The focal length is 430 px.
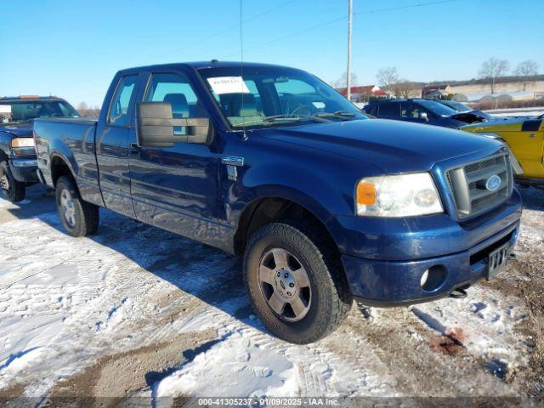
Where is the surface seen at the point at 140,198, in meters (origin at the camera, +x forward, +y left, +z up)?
(3.98, 1.22, 0.05)

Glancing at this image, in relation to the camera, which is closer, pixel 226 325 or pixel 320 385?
pixel 320 385

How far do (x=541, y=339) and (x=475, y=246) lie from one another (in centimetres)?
93

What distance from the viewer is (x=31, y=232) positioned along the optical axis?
228 inches

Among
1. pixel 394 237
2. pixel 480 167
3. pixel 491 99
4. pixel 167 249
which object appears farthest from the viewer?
pixel 491 99

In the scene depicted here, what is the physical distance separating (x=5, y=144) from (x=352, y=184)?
7105 millimetres

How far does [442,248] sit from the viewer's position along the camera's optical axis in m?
2.28

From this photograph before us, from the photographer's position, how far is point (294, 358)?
2.69m

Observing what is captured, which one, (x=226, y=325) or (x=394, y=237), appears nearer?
(x=394, y=237)

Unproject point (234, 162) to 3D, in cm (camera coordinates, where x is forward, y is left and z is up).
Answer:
(296, 26, 28)

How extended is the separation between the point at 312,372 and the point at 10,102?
8.38 meters

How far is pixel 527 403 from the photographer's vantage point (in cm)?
223

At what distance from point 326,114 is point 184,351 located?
2.15 m

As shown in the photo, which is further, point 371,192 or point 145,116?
point 145,116

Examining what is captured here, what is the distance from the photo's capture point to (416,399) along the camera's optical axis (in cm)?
231

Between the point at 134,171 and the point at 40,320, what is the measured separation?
4.75ft

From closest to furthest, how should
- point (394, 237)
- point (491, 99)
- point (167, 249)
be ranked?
1. point (394, 237)
2. point (167, 249)
3. point (491, 99)

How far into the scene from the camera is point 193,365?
2637 mm

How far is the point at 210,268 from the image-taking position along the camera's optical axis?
4.20m

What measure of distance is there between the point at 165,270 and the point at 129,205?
728mm

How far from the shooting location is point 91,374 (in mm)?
2645

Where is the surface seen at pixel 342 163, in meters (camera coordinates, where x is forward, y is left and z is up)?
(2.43, -0.40, 0.23)

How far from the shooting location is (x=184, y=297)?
11.8ft
